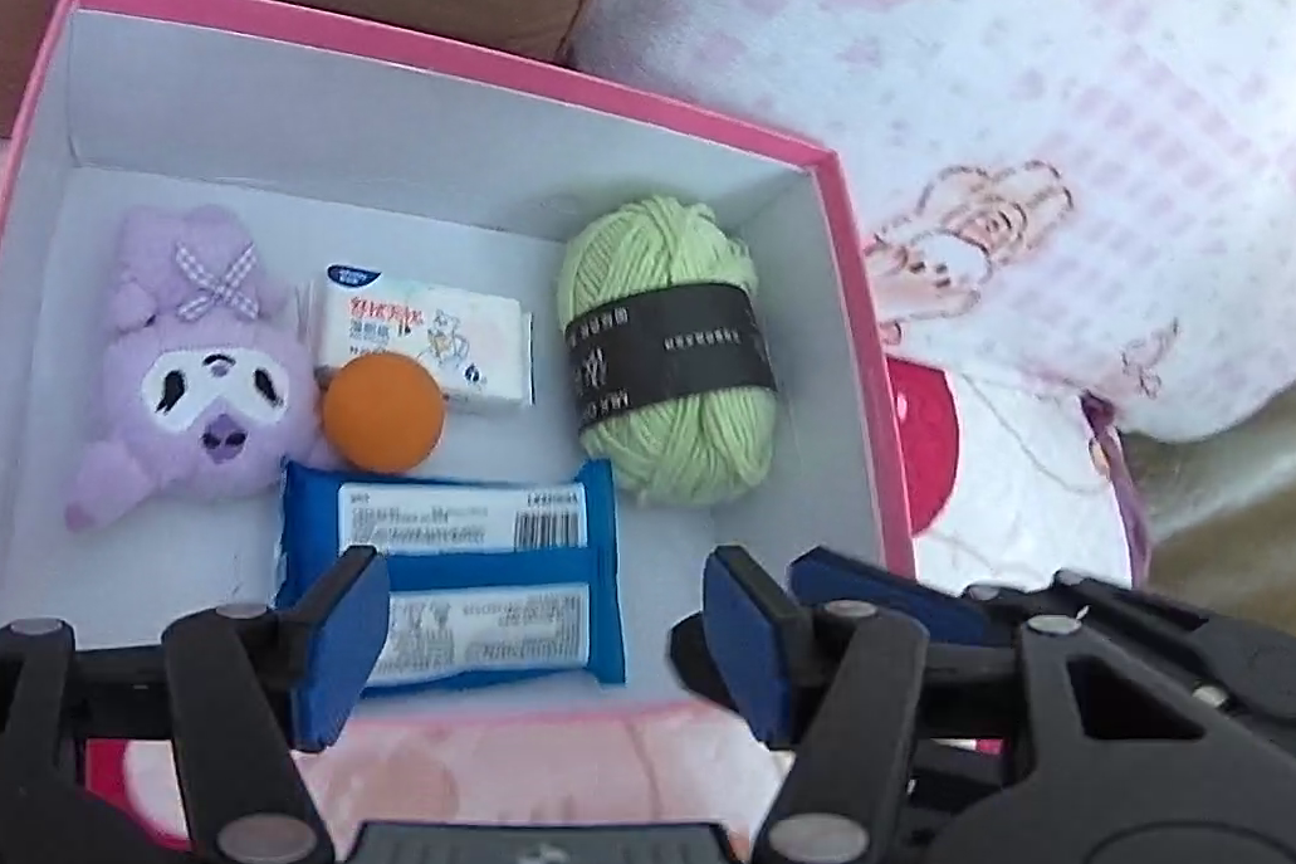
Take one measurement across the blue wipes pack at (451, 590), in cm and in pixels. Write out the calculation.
Actual size: about 7.2 cm
Edges: (450, 480), (452, 688)
Apparent size = sqrt((452 - 450)^2 + (688 - 480)^2) = 208 px
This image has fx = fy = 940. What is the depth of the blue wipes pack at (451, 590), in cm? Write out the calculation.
Depth = focal length * actual size / apparent size = 940 * 7.2 / 208 = 32.5 cm
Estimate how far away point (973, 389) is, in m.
0.505
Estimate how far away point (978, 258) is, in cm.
42.2
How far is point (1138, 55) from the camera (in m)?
0.322
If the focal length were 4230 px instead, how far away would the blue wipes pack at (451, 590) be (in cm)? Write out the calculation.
Depth = focal length * actual size / apparent size = 4230 * 7.2 / 208 = 146.4 cm
